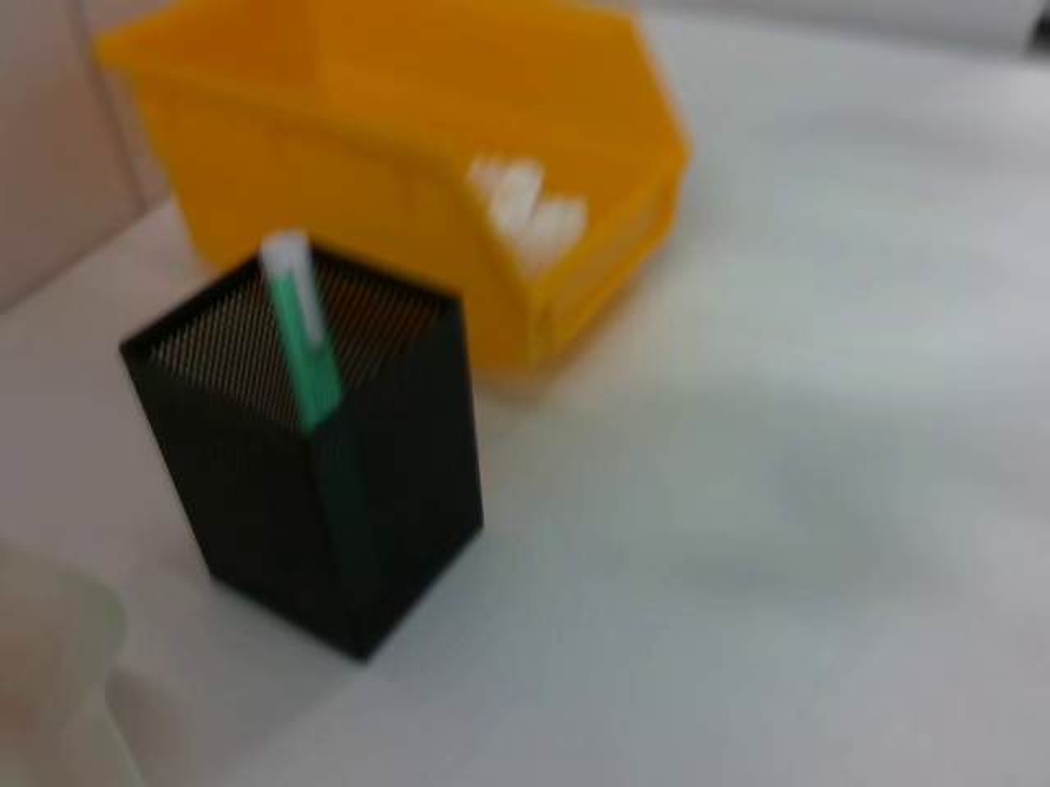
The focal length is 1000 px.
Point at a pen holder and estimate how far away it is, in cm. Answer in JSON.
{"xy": [333, 523], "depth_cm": 28.2}
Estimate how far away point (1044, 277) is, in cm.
47.8
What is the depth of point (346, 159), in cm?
37.7
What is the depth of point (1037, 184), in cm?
54.3
